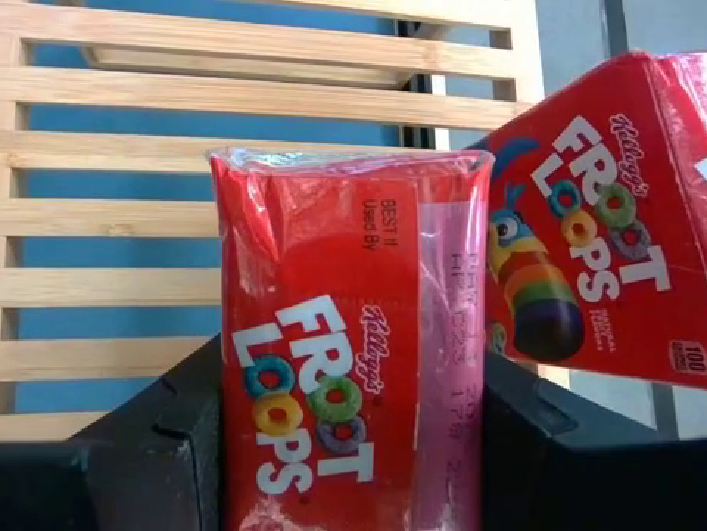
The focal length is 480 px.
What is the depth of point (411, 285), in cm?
7.2
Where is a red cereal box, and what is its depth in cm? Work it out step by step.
Position in the image: (632, 236)
Opposite edges: (628, 55), (628, 375)
Size in pixels = 375 - 55 = 320 px
Physical size ≈ 7.3 cm
Depth = focal length * physical size / size in pixels = 480 * 7.3 / 320 = 10.9 cm
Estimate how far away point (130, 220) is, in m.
0.193
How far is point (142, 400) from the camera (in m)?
0.069
